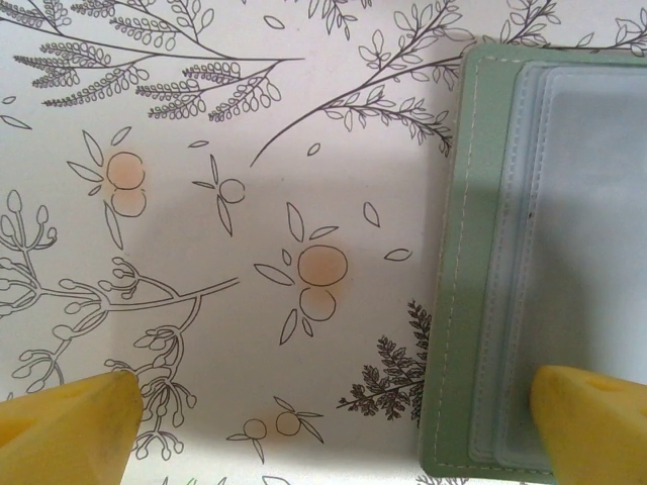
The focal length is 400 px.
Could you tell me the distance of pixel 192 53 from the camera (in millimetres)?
101

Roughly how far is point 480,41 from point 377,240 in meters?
0.06

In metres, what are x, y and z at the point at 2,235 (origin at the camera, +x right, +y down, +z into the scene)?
(-0.089, -0.002, 0.107)

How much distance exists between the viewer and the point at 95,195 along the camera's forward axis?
0.10m

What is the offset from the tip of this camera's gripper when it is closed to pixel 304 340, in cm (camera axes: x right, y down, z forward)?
(-0.8, -0.9, 1.0)

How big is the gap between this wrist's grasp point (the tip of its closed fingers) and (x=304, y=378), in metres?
0.01

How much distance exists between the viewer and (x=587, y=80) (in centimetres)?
9.0

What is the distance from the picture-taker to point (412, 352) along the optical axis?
0.333ft

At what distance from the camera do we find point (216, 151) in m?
0.10

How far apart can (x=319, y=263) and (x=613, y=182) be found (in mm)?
73

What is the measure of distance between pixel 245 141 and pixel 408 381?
75 millimetres

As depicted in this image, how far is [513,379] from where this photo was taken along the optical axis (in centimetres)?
9.5

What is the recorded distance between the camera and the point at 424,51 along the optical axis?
0.10m

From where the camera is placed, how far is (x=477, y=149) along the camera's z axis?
94 millimetres

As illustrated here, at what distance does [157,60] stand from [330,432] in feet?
0.35

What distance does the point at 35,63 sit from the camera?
0.342 feet

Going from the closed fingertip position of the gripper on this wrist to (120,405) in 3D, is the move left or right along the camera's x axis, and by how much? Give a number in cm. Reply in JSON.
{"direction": "left", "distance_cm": 4.8}

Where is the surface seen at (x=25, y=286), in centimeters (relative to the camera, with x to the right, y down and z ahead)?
(-8.3, 1.2, 10.8)

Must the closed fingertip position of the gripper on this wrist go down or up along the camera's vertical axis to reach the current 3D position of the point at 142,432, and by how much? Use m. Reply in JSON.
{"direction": "down", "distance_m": 0.018}

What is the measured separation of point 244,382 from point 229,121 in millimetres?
69

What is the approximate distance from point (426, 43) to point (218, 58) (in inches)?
2.08

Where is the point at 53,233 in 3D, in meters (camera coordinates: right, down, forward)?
(-0.075, -0.003, 0.106)
